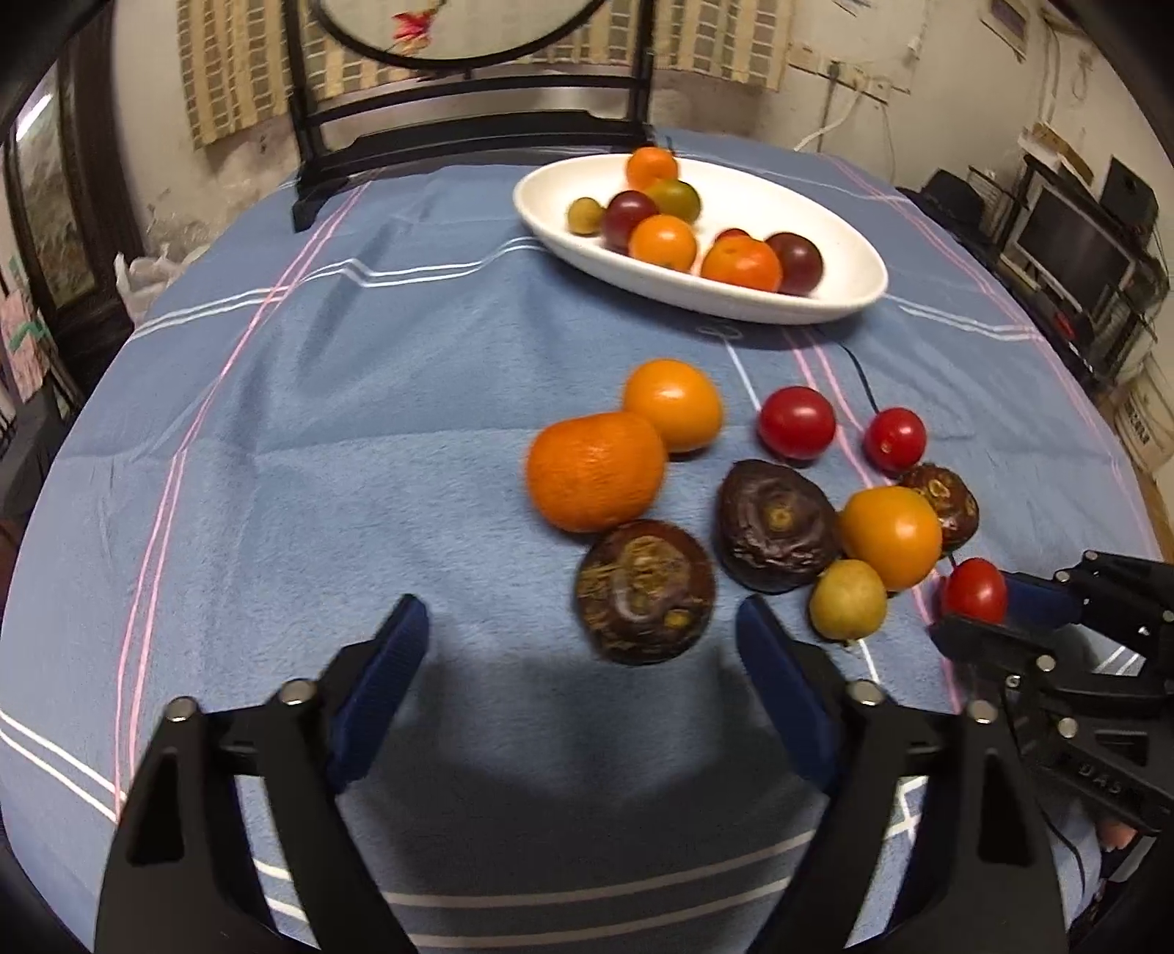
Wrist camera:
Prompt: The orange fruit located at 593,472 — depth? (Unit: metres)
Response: Somewhere near 0.124 metres.

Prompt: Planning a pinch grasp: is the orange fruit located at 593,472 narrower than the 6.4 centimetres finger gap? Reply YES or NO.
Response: YES

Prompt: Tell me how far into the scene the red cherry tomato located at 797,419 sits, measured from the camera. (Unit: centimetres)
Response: 15.5 centimetres, roughly.

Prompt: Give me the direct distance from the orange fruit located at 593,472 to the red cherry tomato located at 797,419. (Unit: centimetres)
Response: About 8.7 centimetres.

